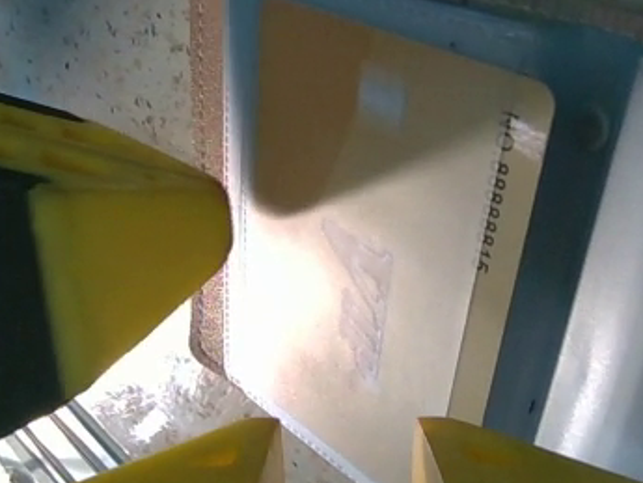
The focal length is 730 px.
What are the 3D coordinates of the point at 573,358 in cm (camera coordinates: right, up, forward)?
(3.7, -1.7, 10.8)

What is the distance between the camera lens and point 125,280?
0.12m

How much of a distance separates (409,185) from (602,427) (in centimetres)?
4.5

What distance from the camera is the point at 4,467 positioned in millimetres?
351

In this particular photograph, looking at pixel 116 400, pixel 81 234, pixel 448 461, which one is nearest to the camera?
pixel 448 461

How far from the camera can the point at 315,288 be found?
13.5 cm

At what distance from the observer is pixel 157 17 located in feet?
0.51

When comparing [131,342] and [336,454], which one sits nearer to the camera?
[131,342]

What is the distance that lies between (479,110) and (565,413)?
48 millimetres

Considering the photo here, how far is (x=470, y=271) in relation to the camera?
108 mm

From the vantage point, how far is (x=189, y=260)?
0.13 metres

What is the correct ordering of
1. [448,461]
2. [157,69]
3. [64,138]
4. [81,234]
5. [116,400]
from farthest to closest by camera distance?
[116,400] → [157,69] → [64,138] → [81,234] → [448,461]

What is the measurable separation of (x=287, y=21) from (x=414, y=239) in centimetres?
4.1

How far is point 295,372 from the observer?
0.487 feet

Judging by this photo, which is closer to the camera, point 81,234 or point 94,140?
point 81,234

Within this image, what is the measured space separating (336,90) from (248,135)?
0.03 metres

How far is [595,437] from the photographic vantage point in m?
0.11

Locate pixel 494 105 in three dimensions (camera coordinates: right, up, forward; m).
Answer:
(0.023, 0.018, 0.096)

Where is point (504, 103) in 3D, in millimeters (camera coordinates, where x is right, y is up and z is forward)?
(24, 18, 95)

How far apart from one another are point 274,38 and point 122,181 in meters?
0.03

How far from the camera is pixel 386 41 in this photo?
10.4 centimetres

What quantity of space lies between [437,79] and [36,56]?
13.9 cm

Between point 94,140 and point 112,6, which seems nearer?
point 94,140
